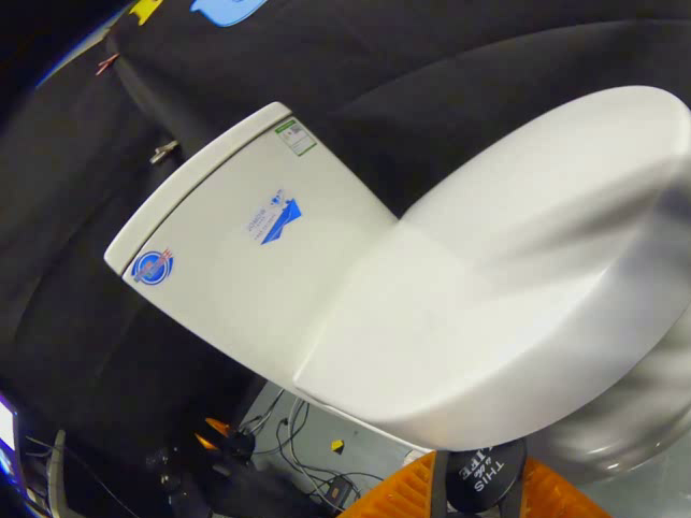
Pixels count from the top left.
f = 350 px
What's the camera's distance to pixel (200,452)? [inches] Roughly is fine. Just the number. 44
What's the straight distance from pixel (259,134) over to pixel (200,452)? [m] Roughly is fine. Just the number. 1.29
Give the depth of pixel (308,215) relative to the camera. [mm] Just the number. 506
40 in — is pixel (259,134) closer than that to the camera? Yes
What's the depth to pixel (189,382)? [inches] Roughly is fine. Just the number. 47
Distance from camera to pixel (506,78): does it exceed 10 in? Yes
